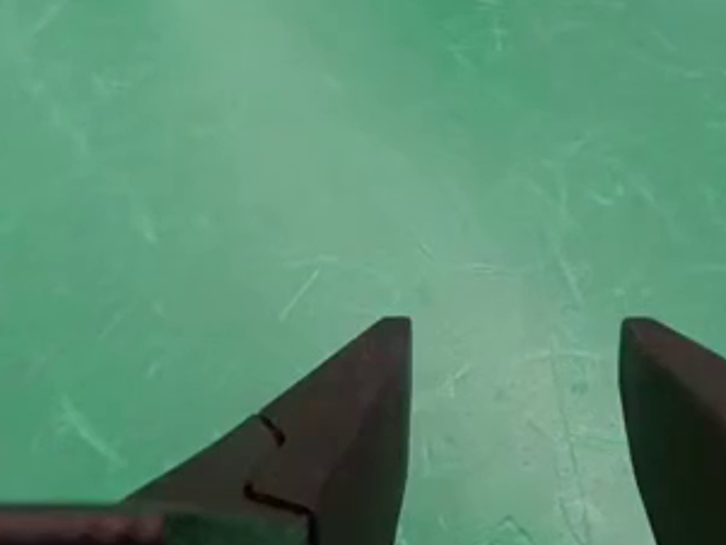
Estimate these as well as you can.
Question: Of point (678, 502) and point (432, 201), which lies nearer to the camera? Answer in JSON.
Answer: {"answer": "point (678, 502)"}

Question: Depth estimate for point (447, 283), please. Answer in cm. Answer in JSON.
Answer: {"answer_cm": 19.8}

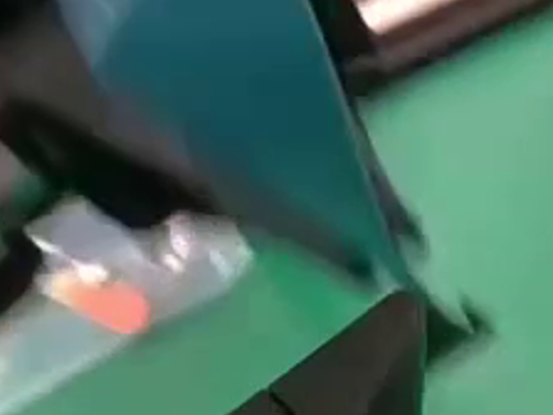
Question: Of point (117, 179) and point (541, 40), which lies nearer to the camera? Answer in JSON.
Answer: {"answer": "point (117, 179)"}

Question: Depth estimate for point (188, 344), please. Answer in cm. Answer in JSON.
Answer: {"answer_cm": 42.7}

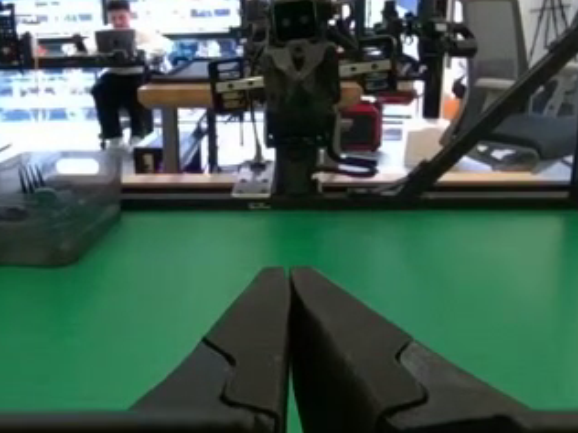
Question: Of point (575, 192) and point (86, 19), which lies nearer to the camera? Answer in JSON.
Answer: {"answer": "point (575, 192)"}

Question: Depth estimate for point (414, 196), please. Answer in cm. Answer in JSON.
Answer: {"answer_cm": 76.5}

